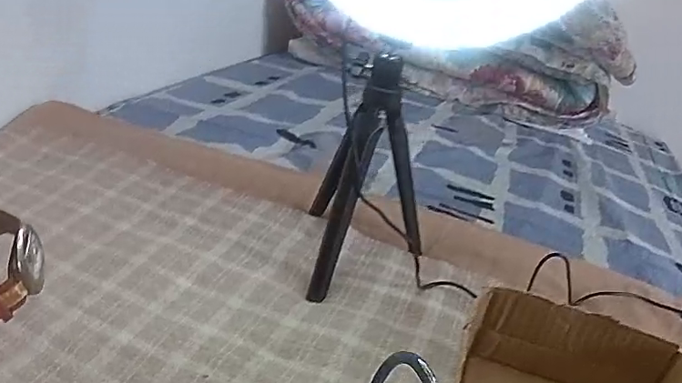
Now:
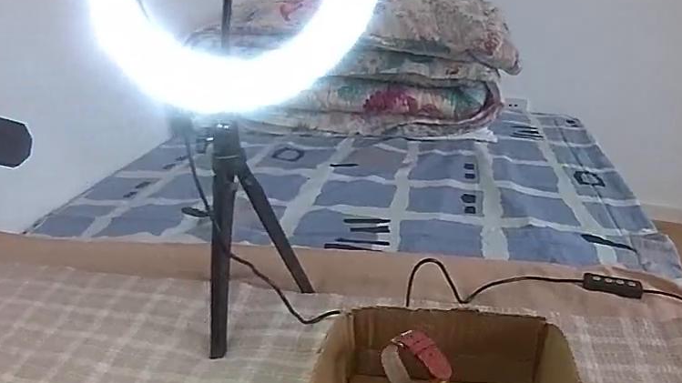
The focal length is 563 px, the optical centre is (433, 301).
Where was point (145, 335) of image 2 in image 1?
[235, 257]
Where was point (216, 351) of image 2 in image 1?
[315, 294]
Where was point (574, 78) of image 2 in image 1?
[669, 102]
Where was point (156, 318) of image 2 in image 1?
[249, 241]
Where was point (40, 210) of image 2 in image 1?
[119, 94]
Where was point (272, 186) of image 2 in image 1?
hidden
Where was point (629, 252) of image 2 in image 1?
out of view
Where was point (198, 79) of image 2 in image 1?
out of view
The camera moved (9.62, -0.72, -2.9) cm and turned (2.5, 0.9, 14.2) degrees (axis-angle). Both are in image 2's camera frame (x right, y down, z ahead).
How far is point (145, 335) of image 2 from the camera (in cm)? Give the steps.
In image 1: (235, 257)
Lens distortion: too large to triangulate
Depth by eye: about 48.0 cm
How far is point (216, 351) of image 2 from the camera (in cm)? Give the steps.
In image 1: (315, 294)
Lens distortion: too large to triangulate
Depth by eye: about 46.6 cm
